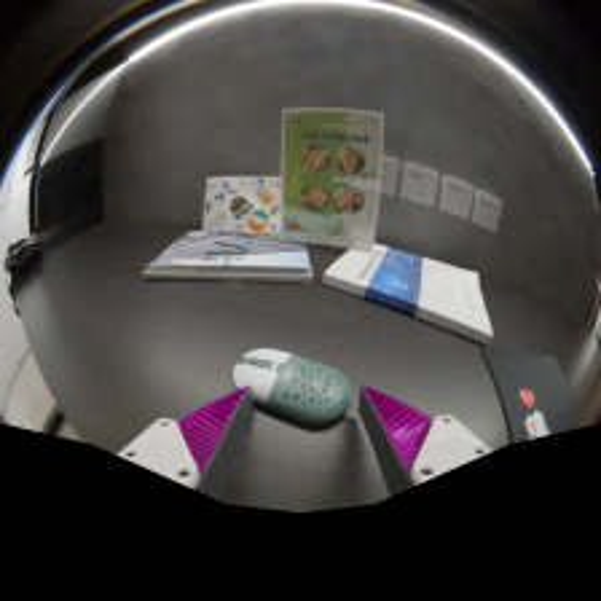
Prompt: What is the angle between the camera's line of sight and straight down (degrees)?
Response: 58°

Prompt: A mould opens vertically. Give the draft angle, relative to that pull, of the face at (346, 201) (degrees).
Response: 1°

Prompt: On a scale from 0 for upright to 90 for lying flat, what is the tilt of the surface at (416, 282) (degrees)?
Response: 88°

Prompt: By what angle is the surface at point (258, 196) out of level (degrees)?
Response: 75°

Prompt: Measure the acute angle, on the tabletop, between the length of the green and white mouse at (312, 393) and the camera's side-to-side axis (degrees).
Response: 19°

